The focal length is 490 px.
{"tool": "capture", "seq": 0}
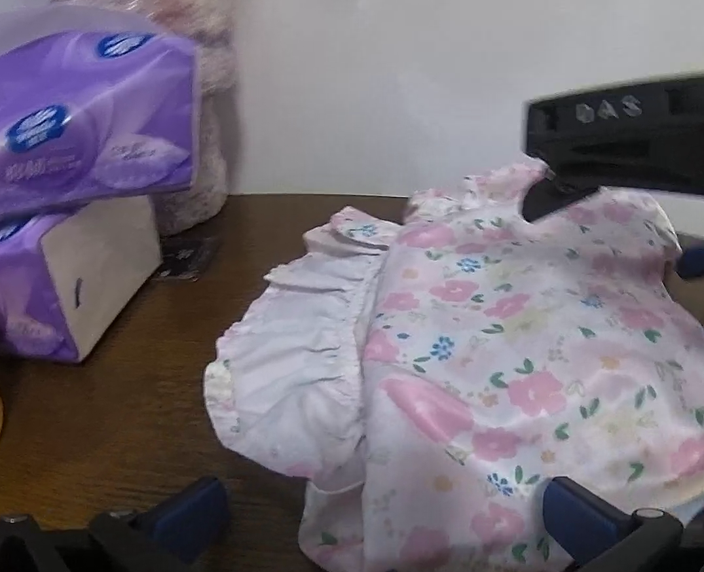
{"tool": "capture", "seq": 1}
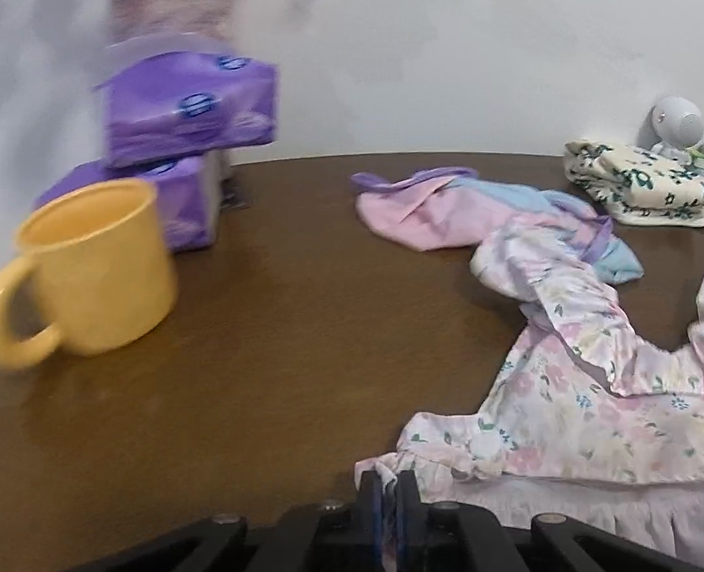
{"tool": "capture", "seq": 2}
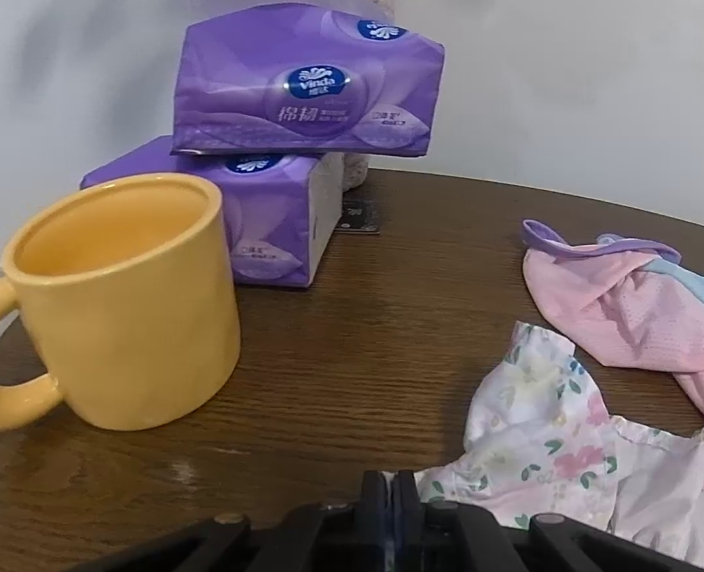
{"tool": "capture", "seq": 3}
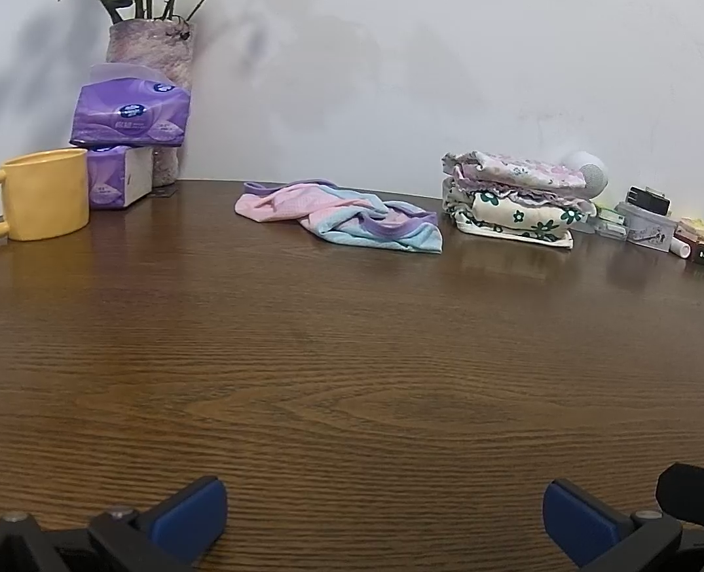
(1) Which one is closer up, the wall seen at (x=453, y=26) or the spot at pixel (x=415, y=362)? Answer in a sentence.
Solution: Pretty sure it's the spot at pixel (x=415, y=362).
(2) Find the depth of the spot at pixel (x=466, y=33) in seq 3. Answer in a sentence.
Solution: It's roughly 69.5 cm from the lens.
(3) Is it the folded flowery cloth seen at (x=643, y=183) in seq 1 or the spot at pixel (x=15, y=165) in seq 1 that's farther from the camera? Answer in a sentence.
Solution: It's the spot at pixel (x=15, y=165) in seq 1.
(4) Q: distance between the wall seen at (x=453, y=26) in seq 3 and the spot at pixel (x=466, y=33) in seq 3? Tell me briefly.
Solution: Estimated: 2.4 cm.
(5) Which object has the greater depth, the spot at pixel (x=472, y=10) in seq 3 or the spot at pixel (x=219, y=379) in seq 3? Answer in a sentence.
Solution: That's the spot at pixel (x=472, y=10) in seq 3.
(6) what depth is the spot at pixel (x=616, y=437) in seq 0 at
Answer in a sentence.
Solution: I'd say 12.9 cm.
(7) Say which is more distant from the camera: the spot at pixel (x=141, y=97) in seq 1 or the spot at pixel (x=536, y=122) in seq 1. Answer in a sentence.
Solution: The spot at pixel (x=536, y=122) in seq 1 is further.
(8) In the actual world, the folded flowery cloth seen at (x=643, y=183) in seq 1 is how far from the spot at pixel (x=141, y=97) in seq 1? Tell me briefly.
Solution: Around 46.4 cm, point to point.
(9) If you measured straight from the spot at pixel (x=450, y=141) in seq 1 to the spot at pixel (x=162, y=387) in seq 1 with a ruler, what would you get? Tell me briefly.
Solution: Close to 50.3 cm.
